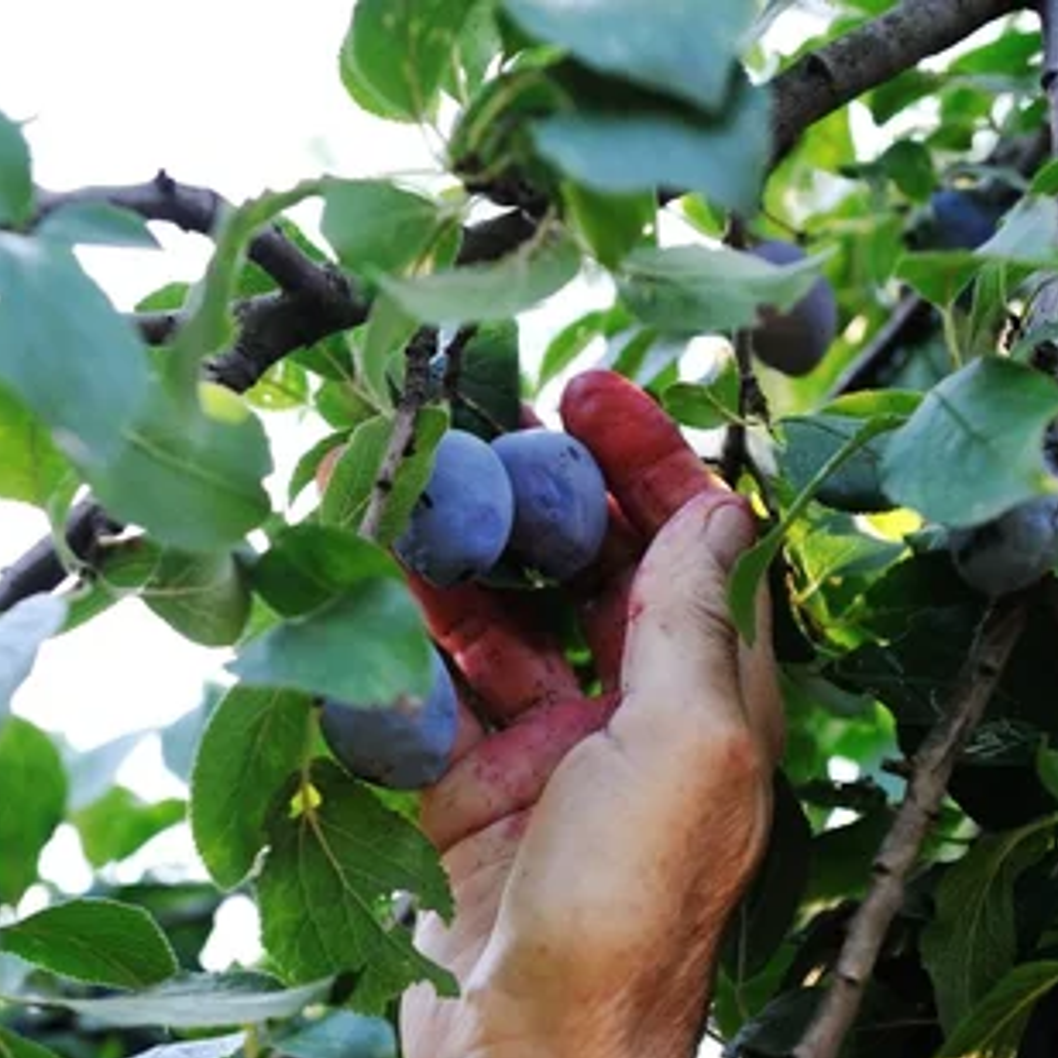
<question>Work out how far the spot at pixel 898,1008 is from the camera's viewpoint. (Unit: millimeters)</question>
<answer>921 mm</answer>
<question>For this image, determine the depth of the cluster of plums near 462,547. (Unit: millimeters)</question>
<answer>874 mm</answer>
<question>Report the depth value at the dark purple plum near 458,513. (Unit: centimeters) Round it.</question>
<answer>87 cm</answer>
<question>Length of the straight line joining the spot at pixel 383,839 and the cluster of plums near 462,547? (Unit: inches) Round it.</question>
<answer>3 in</answer>
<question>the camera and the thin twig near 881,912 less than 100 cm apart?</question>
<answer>yes</answer>
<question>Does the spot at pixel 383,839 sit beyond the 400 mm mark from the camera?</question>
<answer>yes</answer>
